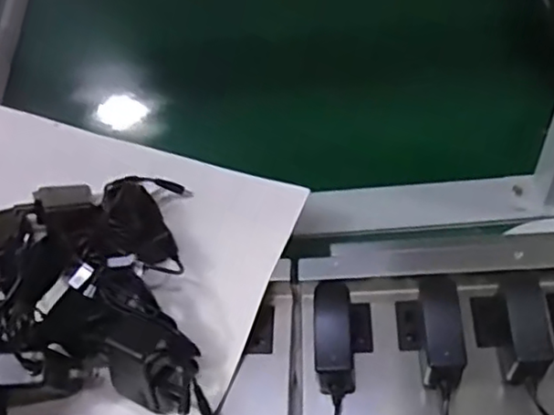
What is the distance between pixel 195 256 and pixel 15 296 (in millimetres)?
153

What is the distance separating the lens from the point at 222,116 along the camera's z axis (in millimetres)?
896

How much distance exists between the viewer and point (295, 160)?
0.935m

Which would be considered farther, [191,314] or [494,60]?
[494,60]

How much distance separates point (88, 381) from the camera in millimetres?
516

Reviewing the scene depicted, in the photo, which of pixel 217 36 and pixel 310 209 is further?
pixel 217 36

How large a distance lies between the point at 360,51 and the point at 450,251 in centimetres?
43.1

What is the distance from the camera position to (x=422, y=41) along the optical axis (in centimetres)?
89.5

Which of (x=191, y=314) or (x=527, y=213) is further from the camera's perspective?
(x=527, y=213)

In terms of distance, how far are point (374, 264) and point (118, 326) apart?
0.204 m

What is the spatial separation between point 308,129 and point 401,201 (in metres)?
0.340

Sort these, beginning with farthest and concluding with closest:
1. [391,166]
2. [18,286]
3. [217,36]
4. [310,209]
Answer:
[391,166], [217,36], [310,209], [18,286]

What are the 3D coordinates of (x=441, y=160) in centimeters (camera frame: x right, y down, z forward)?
(24.4, -6.9, 95.9)

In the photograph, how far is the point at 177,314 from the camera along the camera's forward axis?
1.724 feet

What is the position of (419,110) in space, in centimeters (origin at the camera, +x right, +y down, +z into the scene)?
(20.5, -13.9, 93.4)

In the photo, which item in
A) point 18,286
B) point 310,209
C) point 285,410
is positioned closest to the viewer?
point 18,286

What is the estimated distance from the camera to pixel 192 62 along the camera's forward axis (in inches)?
33.53

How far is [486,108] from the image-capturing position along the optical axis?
36.53 inches

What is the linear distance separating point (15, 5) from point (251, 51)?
1.019 feet

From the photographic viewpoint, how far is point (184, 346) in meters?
0.493

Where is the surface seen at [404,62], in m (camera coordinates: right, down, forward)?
(0.177, -0.200, 0.905)

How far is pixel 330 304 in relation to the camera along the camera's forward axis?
0.477 m

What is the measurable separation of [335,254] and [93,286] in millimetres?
186
